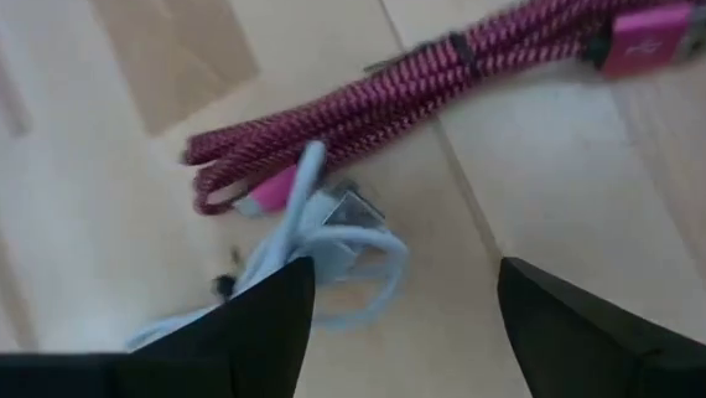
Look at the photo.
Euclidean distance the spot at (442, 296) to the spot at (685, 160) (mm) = 74
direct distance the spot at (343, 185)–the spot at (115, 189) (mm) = 87
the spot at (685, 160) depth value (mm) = 100
